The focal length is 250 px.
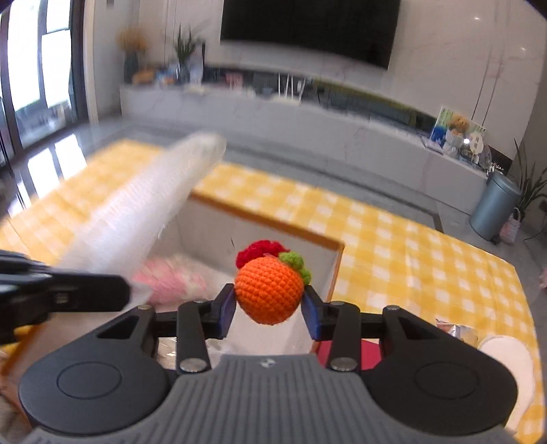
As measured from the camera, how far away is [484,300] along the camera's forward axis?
33.3cm

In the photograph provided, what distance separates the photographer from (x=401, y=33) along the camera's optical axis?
1090 mm

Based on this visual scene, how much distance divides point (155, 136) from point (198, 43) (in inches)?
32.30

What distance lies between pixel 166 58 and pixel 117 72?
57.0cm

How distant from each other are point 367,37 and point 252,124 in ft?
3.171

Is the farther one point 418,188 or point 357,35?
point 418,188

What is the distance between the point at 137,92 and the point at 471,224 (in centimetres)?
275.2

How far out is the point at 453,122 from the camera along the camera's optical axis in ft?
4.087

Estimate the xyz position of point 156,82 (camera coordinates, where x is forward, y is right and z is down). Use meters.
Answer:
(1.726, -0.941, -1.224)

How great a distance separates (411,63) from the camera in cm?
118.5

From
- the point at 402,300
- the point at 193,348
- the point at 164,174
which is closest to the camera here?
the point at 193,348

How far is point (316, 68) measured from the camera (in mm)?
1460

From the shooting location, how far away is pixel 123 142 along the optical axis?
24.48 inches

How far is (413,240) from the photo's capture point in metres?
0.437

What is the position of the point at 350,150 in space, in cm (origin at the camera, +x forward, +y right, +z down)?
(149.4, 50.4, -49.5)

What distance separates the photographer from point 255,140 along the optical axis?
1678mm

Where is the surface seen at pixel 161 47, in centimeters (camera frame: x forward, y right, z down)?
(168.3, -95.6, -159.3)

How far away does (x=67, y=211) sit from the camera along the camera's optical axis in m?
0.381

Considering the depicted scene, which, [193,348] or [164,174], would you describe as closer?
[193,348]

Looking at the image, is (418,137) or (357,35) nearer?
(357,35)

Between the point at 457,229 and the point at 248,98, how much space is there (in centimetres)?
154.6

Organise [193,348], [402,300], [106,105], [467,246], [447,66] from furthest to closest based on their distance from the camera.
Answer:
[106,105], [447,66], [467,246], [402,300], [193,348]

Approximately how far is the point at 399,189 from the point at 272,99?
991 millimetres
